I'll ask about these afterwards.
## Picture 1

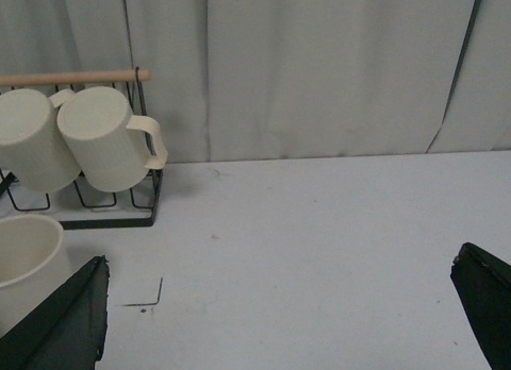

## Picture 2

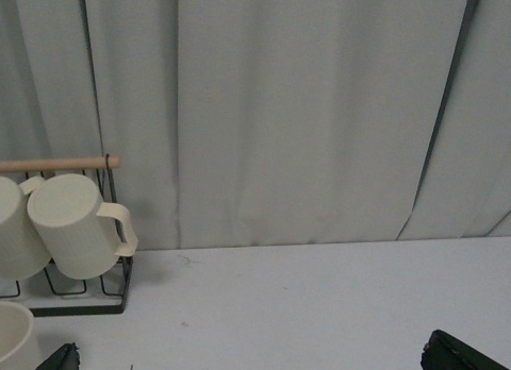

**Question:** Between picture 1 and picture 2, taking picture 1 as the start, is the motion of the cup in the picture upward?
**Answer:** No

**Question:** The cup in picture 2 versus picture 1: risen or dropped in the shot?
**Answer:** Dropped

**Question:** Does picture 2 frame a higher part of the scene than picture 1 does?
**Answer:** Yes

